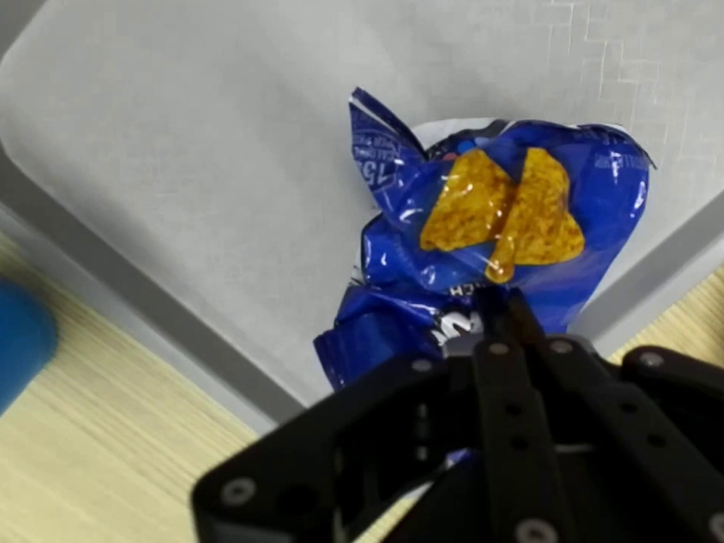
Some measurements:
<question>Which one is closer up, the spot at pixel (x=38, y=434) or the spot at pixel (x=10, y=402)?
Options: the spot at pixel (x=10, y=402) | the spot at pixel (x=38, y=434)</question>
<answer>the spot at pixel (x=10, y=402)</answer>
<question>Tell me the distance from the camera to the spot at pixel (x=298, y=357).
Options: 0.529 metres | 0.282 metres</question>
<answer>0.282 metres</answer>
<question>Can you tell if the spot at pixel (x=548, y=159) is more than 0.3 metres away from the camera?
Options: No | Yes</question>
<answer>No</answer>
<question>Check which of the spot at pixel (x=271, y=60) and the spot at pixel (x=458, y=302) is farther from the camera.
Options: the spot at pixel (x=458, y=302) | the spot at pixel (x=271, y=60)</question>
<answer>the spot at pixel (x=271, y=60)</answer>
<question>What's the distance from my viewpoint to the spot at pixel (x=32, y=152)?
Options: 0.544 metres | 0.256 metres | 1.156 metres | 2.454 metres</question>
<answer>0.256 metres</answer>
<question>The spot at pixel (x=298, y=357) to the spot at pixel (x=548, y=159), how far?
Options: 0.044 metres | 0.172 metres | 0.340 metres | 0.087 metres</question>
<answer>0.172 metres</answer>
